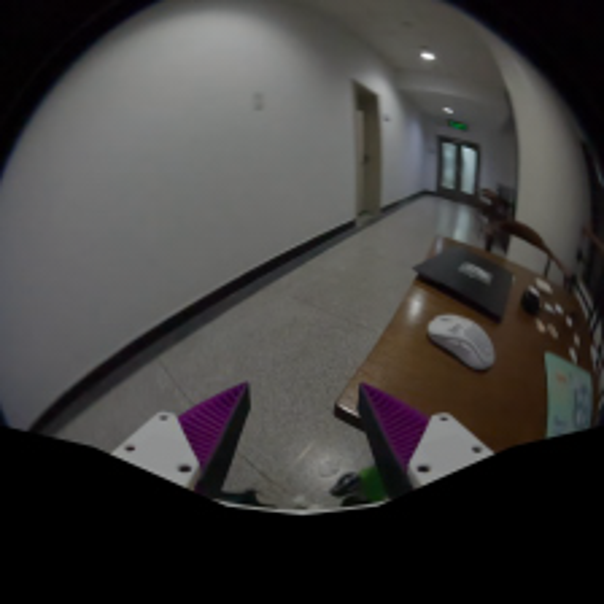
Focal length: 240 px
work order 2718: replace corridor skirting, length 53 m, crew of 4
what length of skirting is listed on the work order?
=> the work order lists 53 m of skirting.
Estimate the real-world distance between the brown wooden table at pixel [405, 357] and the white wall at pixel [163, 163]. (Unit: centimeters) Roughly is fine. Write numbers in words.
=> One hundred forty-seven centimetres
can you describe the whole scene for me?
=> a gripper with two purple ridged fingers is held out in a pale hallway with a speckled grey floor. on the right there's a brown wooden table with a white mouse, a flat black item and some small bits on it. further back you can see doors, ceiling lights and a green sign.
Any idea how far the white mouse at pixel [462, 341] is from the speckled floor at pixel [270, 338] (centimeters)? Roughly is fine. Write numbers in words.
=> One hundred twenty-five centimetres
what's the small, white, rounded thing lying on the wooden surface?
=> a computer mouse
Tell me whether the brown wooden table at pixel [405, 357] is closer to the camera than the white wall at pixel [163, 163].
=> Yes
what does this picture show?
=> it's a fisheye view of an indoor corridor, with a gripper in front and a wooden table with things on it to the right.
Can you tell me which is farther away, the white mouse at pixel [462, 341] or pixel [160, 211]?
=> Pixel [160, 211]
